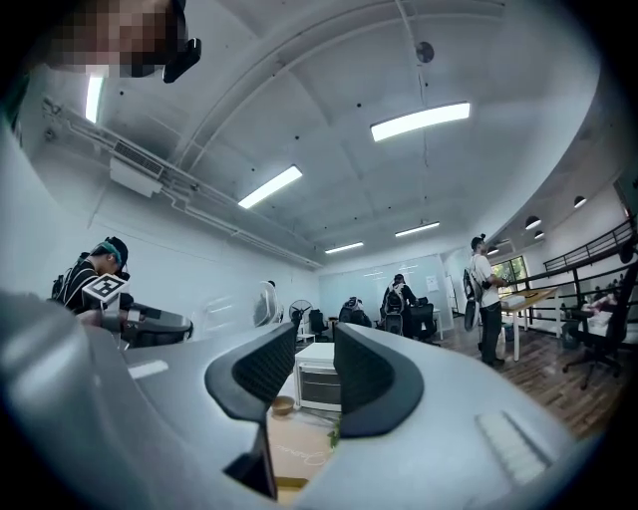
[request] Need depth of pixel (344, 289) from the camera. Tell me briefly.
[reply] It's roughly 5.18 meters from the lens.
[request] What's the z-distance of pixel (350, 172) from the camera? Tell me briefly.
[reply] That's 2.92 meters.
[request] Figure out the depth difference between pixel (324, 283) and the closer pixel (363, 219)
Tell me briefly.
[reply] Around 0.98 meters, I think.
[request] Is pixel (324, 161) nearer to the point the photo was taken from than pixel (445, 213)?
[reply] Yes.
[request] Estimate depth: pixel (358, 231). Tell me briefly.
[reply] Roughly 5.09 meters from the viewpoint.
